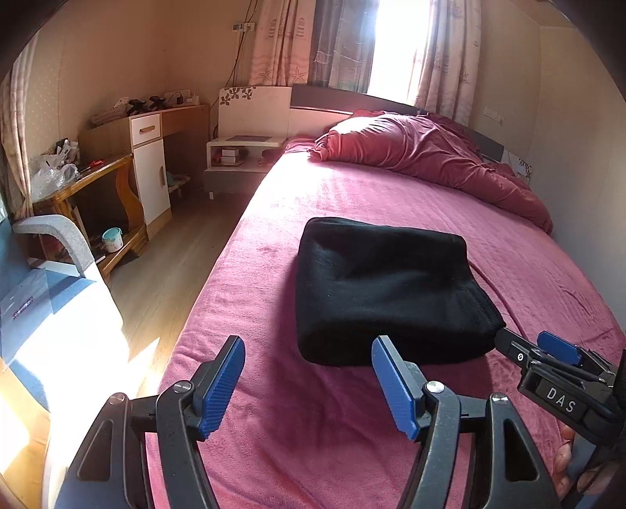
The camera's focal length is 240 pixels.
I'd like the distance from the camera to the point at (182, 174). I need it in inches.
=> About 67.2in.
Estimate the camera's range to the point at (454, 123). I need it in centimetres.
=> About 136.9cm.
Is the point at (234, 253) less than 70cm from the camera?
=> Yep.
